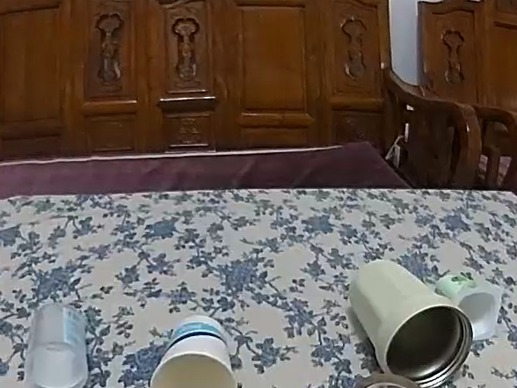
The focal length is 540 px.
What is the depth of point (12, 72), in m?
1.446
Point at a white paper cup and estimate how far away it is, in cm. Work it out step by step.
Pixel: (195, 382)
Edges: (164, 355), (237, 387)
Apparent size = sqrt((237 - 164)^2 + (387 - 355)^2) = 80 px
Real size ≈ 6.5 cm
Depth = focal length * real size / apparent size = 540 * 6.5 / 80 = 43.9 cm
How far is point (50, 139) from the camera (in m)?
1.499
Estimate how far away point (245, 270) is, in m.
0.675
